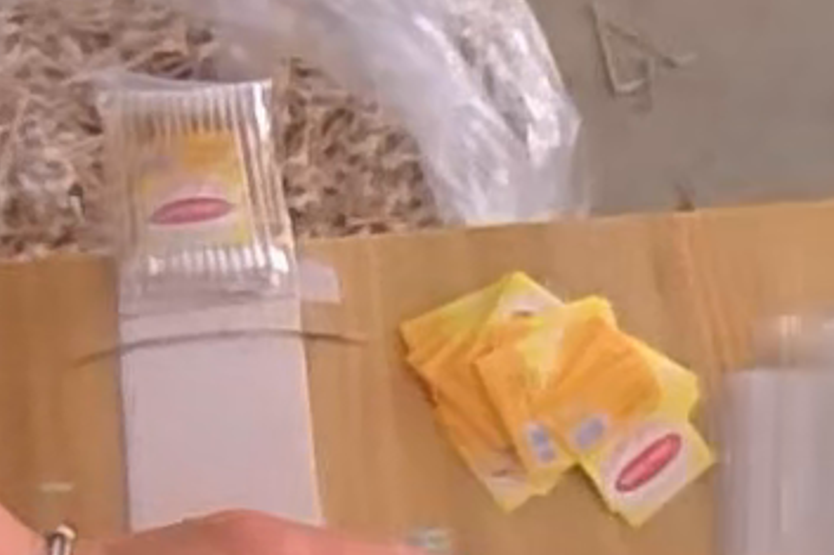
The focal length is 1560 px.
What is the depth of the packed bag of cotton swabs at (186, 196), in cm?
53.4
